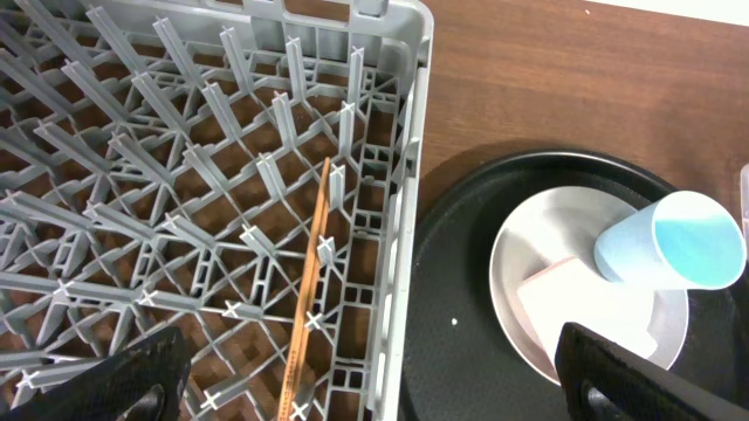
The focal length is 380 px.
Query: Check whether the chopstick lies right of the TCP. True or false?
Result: False
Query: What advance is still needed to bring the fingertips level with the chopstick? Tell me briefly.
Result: Approx. 18.2 centimeters.
